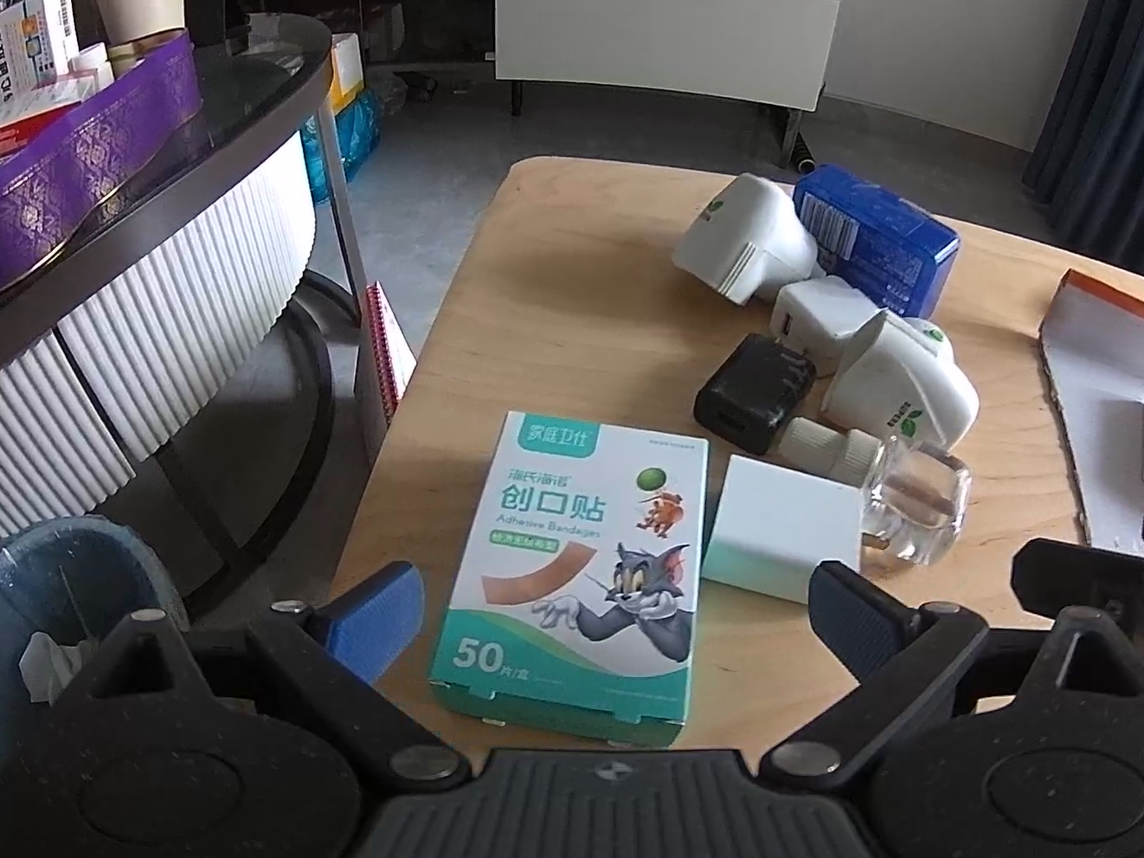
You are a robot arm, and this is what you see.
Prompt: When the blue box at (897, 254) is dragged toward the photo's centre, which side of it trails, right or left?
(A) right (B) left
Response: A

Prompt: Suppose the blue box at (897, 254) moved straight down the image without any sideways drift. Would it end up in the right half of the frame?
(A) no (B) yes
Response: B

